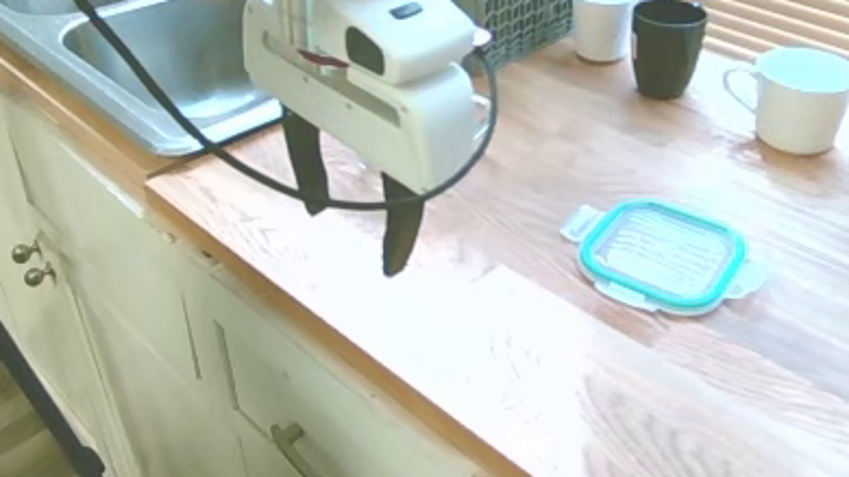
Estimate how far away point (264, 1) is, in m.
0.564
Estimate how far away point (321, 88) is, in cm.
55.2
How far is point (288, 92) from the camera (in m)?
0.583
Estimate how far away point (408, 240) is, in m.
0.586
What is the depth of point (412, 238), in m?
0.589
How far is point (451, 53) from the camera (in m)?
0.482
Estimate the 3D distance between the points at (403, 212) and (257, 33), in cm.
16.0
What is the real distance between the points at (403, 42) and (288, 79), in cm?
14.2
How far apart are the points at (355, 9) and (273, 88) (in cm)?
14.6
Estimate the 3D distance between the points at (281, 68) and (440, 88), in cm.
14.7
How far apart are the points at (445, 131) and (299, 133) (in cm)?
16.2
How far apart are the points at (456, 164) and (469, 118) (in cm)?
2.9
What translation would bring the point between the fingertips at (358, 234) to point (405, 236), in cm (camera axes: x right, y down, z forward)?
4.0, -0.4, -4.5
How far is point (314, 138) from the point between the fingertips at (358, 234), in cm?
7.8
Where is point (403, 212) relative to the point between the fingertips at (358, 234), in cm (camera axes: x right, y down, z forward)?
4.0, -2.3, -6.6
